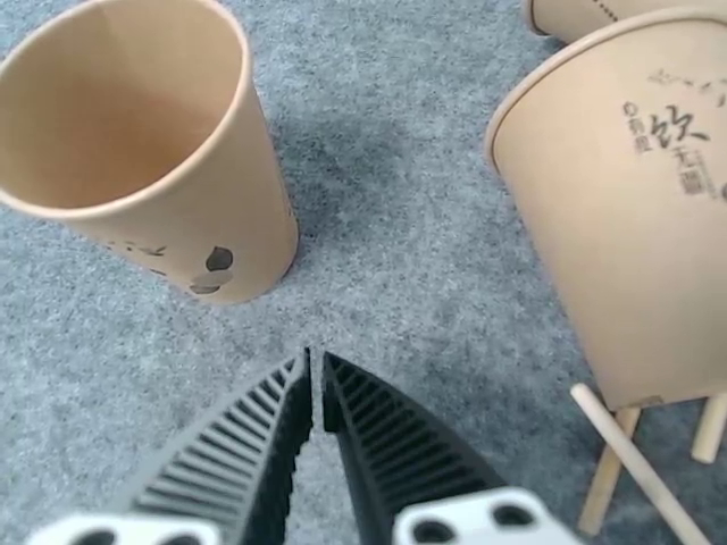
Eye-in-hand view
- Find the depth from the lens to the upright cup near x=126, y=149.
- 157 mm.
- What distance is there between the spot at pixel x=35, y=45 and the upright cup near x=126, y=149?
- 38 mm.
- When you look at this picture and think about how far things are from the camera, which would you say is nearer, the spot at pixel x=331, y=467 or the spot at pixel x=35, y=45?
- The spot at pixel x=35, y=45.
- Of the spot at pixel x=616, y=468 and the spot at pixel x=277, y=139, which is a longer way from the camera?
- The spot at pixel x=277, y=139.
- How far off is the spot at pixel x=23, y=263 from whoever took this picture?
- 191 mm.
